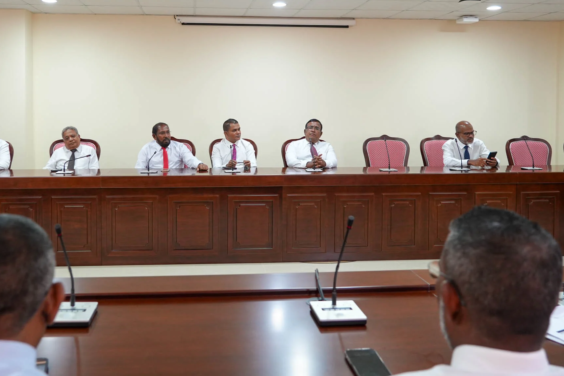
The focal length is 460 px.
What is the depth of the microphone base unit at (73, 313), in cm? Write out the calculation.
Edge pixels: (49, 326), (97, 302)
Real size across the line of sight: about 16.6 cm
Size in the image = sqrt((97 - 49)^2 + (326 - 302)^2) = 54 px
Distance from the camera = focal length * real size / size in the image = 460 * 16.6 / 54 = 141.4 cm
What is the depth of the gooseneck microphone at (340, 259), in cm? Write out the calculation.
Edge pixels: (350, 215), (331, 305)
Real size across the line of sight: about 30.2 cm
Size in the image = sqrt((350 - 331)^2 + (305 - 215)^2) = 92 px
Distance from the camera = focal length * real size / size in the image = 460 * 30.2 / 92 = 151.0 cm
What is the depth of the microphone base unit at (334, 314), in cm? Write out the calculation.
Edge pixels: (310, 313), (362, 311)
Real size across the line of sight: about 16.2 cm
Size in the image = sqrt((362 - 310)^2 + (313 - 311)^2) = 52 px
Distance from the camera = focal length * real size / size in the image = 460 * 16.2 / 52 = 143.3 cm
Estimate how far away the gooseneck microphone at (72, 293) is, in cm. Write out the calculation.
Edge pixels: (58, 223), (74, 305)
Real size across the line of sight: about 26.5 cm
Size in the image = sqrt((74 - 58)^2 + (305 - 223)^2) = 84 px
Distance from the camera = focal length * real size / size in the image = 460 * 26.5 / 84 = 145.1 cm
